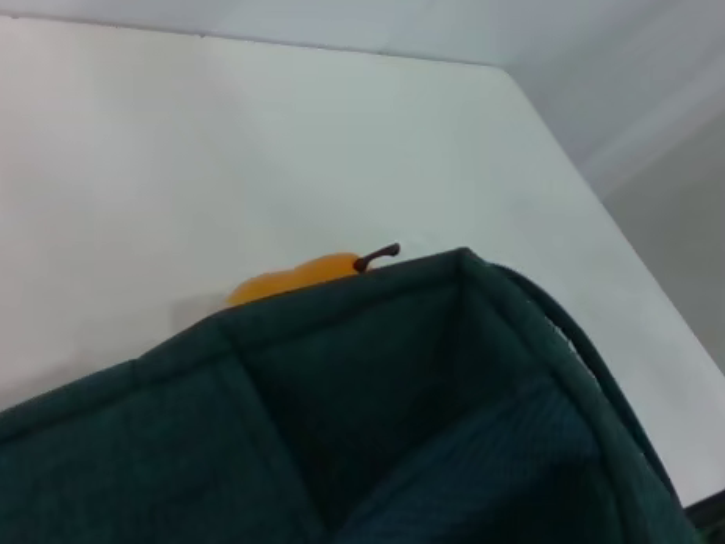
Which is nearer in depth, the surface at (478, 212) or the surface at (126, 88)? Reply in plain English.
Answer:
Pretty sure it's the surface at (126, 88).
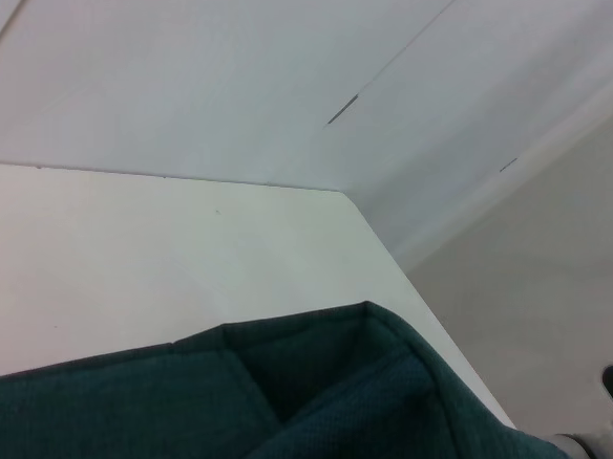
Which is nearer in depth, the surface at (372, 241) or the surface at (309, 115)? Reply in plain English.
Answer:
Pretty sure it's the surface at (309, 115).
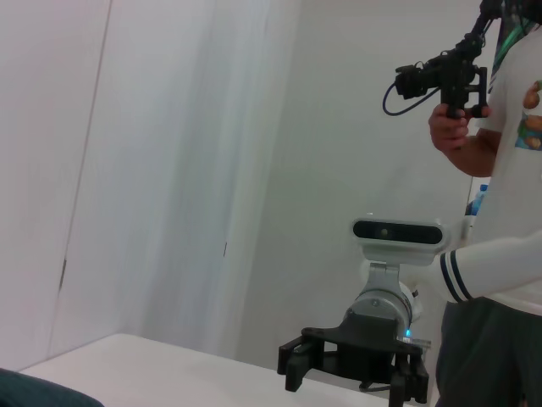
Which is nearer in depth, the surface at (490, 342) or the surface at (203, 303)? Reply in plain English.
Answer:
Pretty sure it's the surface at (490, 342).
